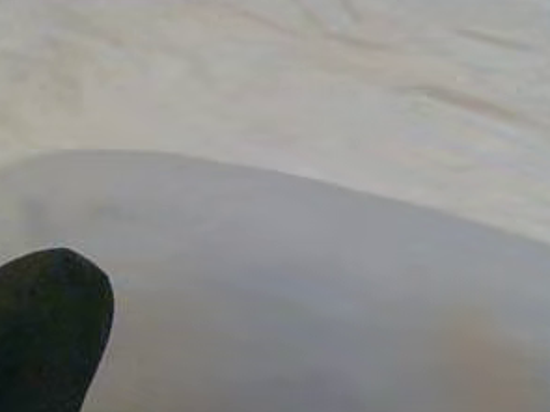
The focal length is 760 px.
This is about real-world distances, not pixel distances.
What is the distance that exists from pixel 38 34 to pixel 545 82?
0.44 m

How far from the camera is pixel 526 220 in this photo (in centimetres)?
44.1

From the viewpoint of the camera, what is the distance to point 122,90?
599mm

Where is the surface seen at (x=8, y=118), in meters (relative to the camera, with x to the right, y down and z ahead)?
(-0.198, -0.065, 0.571)

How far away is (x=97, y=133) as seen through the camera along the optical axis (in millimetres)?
548

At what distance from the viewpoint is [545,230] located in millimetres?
433

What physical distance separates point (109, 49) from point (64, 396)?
0.61 metres

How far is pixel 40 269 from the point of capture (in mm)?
93

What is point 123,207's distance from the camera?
19.4cm

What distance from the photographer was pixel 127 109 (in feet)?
1.89

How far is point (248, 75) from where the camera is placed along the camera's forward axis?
61.2 centimetres

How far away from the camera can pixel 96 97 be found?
0.59 metres

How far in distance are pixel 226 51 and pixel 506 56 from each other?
0.23 metres

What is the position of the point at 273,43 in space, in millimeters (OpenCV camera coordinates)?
(-2, -139, 662)

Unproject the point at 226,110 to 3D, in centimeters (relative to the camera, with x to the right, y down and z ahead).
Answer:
(-3.6, -7.0, 56.7)
